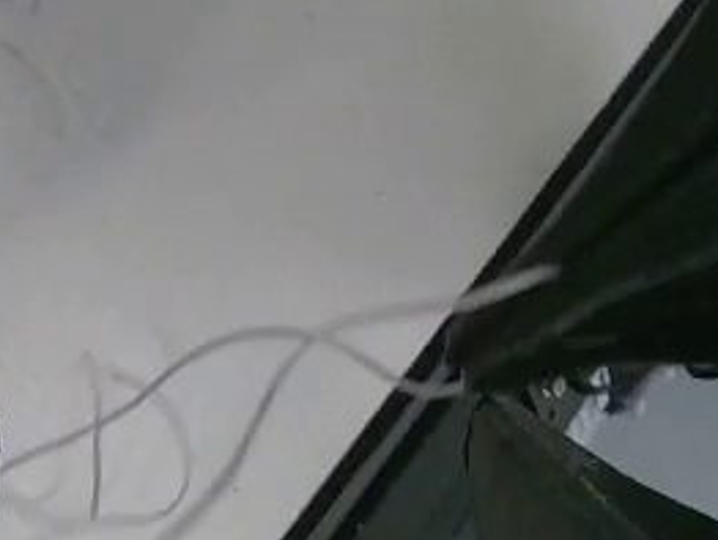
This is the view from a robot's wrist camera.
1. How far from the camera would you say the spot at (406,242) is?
46.9 centimeters
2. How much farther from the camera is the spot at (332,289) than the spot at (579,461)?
31.7 centimeters
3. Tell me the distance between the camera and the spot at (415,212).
46.8 centimeters
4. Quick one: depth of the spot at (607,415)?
65.6 centimeters
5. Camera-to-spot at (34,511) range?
34.3 centimeters
